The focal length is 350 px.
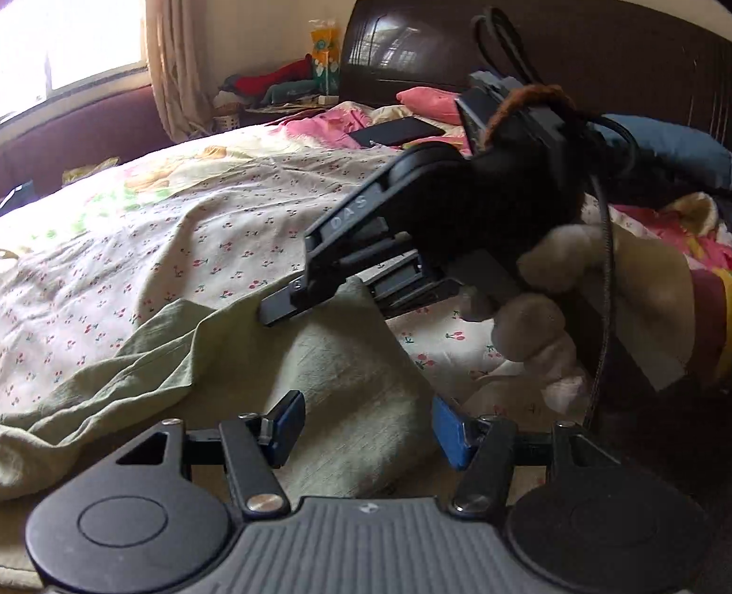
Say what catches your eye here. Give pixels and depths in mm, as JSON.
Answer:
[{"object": "dark headboard", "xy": [578, 70], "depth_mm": 654}, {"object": "cherry-print bedsheet", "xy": [129, 254], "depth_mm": 368}]

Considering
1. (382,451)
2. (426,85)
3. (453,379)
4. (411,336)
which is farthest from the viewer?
(426,85)

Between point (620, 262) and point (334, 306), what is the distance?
0.496ft

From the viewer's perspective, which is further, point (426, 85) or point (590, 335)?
point (426, 85)

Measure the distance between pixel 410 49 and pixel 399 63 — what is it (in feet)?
0.24

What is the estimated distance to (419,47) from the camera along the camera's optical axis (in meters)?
1.04

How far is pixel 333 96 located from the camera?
4.810ft

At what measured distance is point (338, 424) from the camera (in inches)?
6.56

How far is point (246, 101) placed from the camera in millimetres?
1652

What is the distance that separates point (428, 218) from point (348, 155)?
546 millimetres

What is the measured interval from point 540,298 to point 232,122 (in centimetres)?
207.5

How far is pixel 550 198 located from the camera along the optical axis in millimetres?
133

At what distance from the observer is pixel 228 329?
20.1 cm

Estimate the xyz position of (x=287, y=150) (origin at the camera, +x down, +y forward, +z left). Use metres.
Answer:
(-0.324, 0.716, 0.171)

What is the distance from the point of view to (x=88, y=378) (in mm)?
192

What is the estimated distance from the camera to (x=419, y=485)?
0.15m

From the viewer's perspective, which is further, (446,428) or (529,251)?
(529,251)

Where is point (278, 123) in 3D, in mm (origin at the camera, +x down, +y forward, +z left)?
(-633, 1141, 314)
